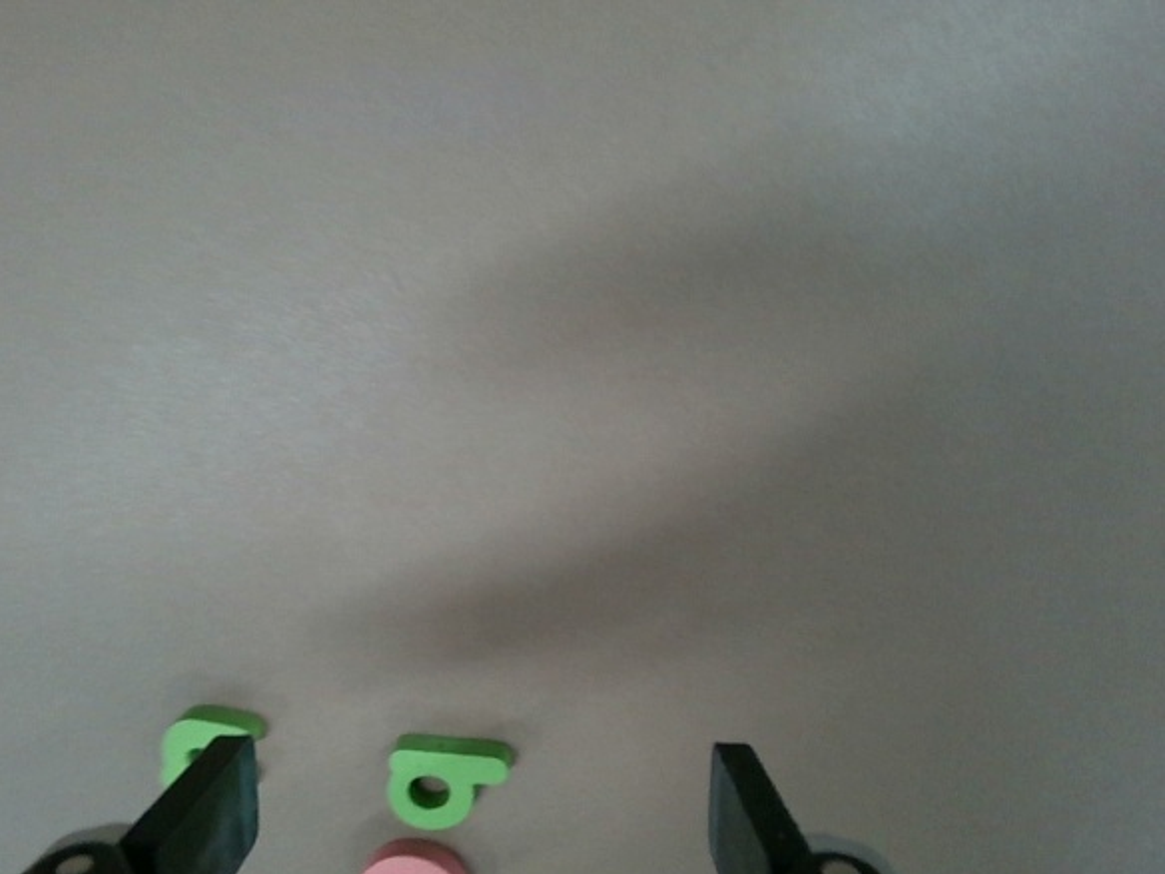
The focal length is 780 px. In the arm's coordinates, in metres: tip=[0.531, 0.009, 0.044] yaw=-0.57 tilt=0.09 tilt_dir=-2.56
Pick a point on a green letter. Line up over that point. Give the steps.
Green letter: at (441, 775)
Spot straight below the gripper: (502, 680)
Gap right in the picture ≈ -0.017 m
Gap up in the picture ≈ -0.025 m
Picture right, in the arm's axes = (cos(yaw), sin(yaw)) = (cos(-0.57), sin(-0.57)) = (0.842, -0.540)
Picture up, in the arm's axes = (-sin(yaw), cos(yaw)) = (0.540, 0.842)
Move = gap right × picture right + gap up × picture up = -0.017 × (0.842, -0.540) + (-0.025) × (0.540, 0.842) = (-0.028, -0.012) m
Goal = tip + move = (0.531, 0.009) + (-0.028, -0.012) = (0.503, -0.003) m
Length of the move = √((-0.028)² + (-0.012)²) = 0.030 m
Lined up to begin with (within 0.02 m)? 0.030 ≥ 0.02, so no
